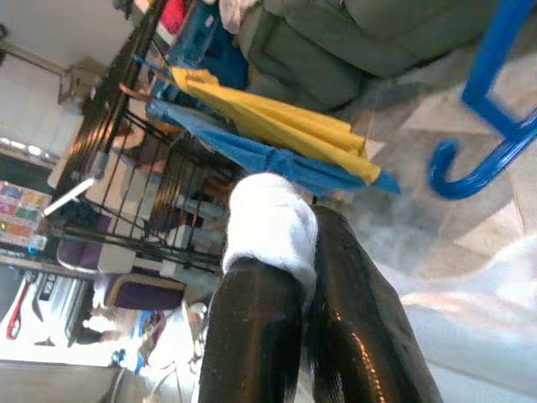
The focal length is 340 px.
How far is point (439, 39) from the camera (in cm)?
95.9
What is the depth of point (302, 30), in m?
1.064
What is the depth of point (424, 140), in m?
1.064
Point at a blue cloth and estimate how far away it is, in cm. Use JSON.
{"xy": [323, 178], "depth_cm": 82.9}
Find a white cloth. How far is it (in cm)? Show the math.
Location: (273, 224)
Edge pixels: (228, 234), (315, 243)
Size in pixels = √((315 - 228)² + (243 - 234)²) = 87 px
Real size ≈ 1.8 cm
Depth = focal length · real size / size in pixels = 340 · 1.8 / 87 = 7.0 cm
